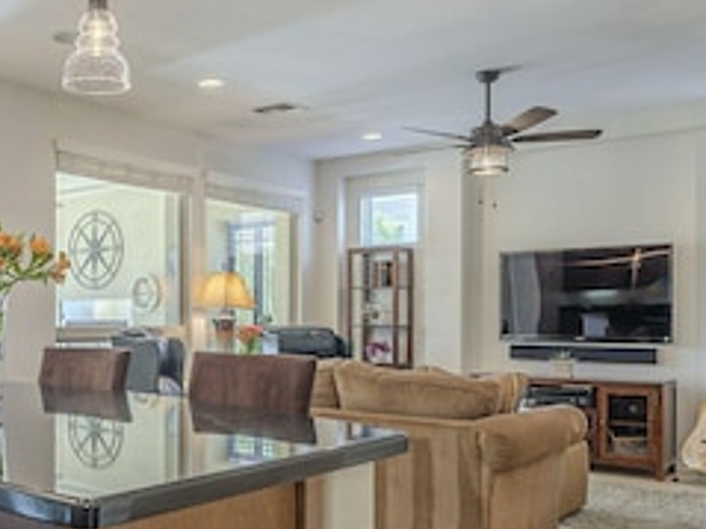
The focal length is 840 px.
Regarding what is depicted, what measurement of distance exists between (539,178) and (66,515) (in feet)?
23.4

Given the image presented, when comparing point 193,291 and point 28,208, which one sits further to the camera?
point 193,291

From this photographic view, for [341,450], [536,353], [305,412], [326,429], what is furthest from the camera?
[536,353]

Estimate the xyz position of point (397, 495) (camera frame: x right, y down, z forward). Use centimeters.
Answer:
(17, 100, 372)

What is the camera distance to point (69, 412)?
1985 millimetres

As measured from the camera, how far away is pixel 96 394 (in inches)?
101

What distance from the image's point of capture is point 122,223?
26.8 feet

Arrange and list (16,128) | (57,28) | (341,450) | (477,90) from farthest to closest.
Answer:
(477,90)
(16,128)
(57,28)
(341,450)

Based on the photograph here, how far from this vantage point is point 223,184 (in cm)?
739

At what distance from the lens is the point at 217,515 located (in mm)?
1283

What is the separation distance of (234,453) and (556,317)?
20.7ft

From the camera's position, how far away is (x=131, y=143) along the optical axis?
632cm

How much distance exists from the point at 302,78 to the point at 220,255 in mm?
2747

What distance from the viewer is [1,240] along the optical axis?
6.96 ft

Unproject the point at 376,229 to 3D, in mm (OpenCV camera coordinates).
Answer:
(152, -321, 8508)

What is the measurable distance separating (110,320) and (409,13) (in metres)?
4.41

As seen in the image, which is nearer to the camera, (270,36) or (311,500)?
(311,500)

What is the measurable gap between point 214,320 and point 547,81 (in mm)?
3023

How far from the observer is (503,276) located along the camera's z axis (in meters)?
7.67

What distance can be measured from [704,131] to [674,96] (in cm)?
53

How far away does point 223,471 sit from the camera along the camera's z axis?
1219 millimetres

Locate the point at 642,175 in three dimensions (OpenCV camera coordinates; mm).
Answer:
(2103, -646, 7445)
